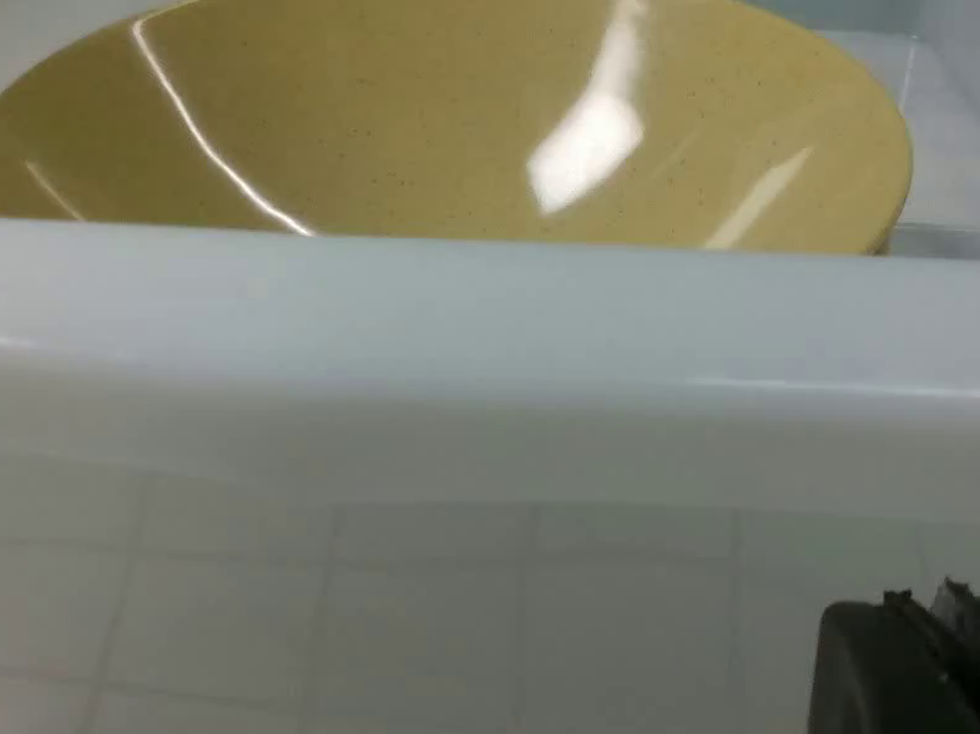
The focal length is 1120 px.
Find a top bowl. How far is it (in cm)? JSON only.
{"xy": [521, 102], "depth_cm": 35.0}
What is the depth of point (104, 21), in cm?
35.7
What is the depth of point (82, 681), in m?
0.20
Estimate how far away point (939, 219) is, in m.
0.45
